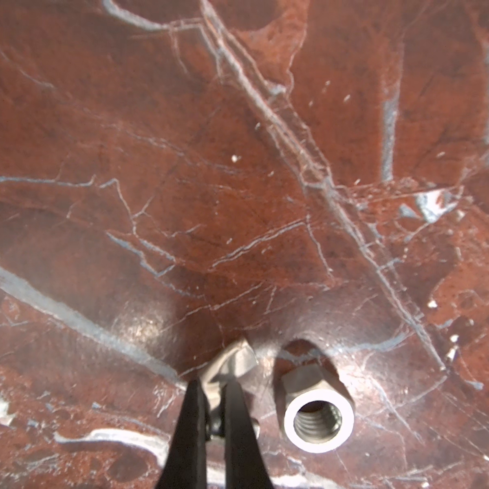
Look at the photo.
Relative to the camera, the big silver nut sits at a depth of 101 mm.
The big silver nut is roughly 23 mm across.
